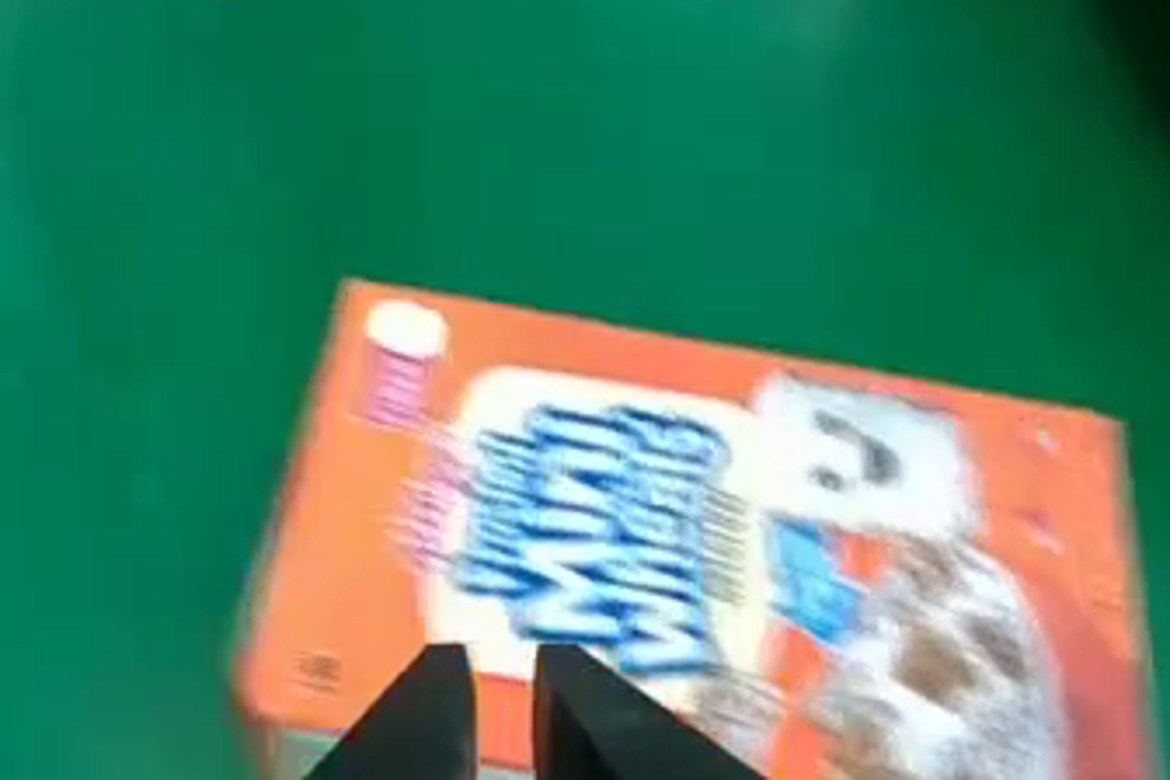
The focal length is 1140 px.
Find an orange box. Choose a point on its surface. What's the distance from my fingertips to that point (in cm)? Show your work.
Where the fingertips would meet: at (530, 712), depth ≈ 10.9 cm
Orange box: at (816, 537), depth ≈ 16.1 cm
Forward = object depth − fingertip depth = 16.1 − 10.9 = 5.2 cm
Right of the fingertips ≈ 4.6 cm
Down from the fingertips ≈ -1.6 cm
Total distance = √(forward² + right² + down²) = √(5.2² + 4.6² + (-1.6)²) = 7.1 cm
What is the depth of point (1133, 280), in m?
0.246
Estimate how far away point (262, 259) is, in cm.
23.5
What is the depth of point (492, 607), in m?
0.153
